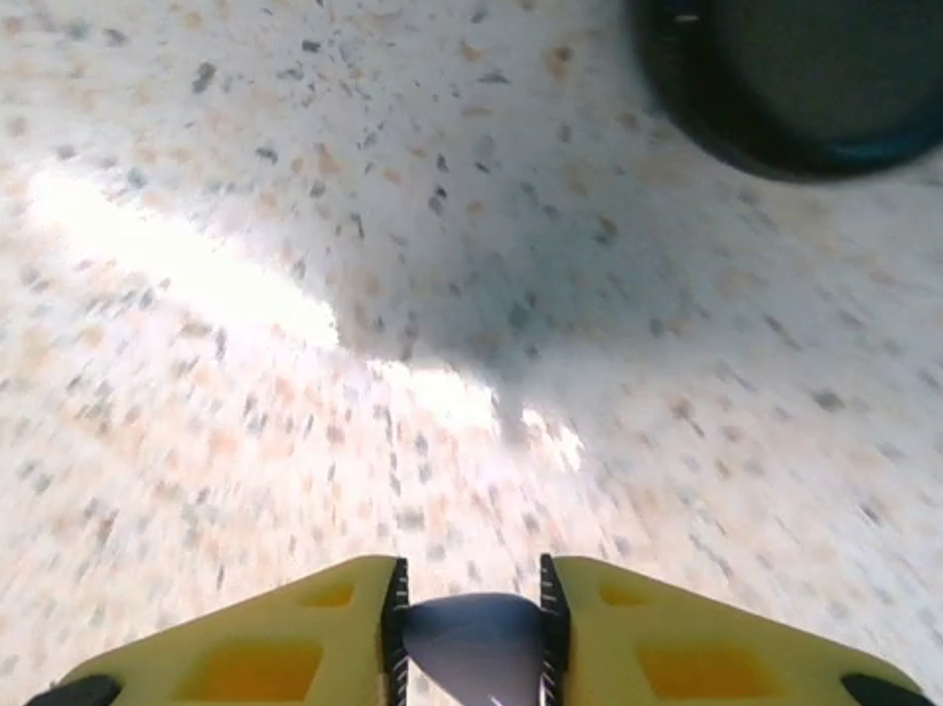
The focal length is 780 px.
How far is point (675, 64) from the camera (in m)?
0.085
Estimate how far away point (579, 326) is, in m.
0.116
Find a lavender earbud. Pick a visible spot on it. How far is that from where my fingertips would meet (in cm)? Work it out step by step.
Where the fingertips would meet: at (474, 594), depth ≈ 9.3 cm
Lavender earbud: at (480, 651), depth ≈ 8.3 cm
Forward = object depth - fingertip depth = 8.3 - 9.3 = -1.0 cm
Right of the fingertips ≈ 0.1 cm
Down from the fingertips ≈ 0.3 cm
Straight-line distance = √(forward² + right² + down²) = √((-1.0)² + 0.1² + 0.3²) = 1.0 cm
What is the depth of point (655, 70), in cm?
8.9
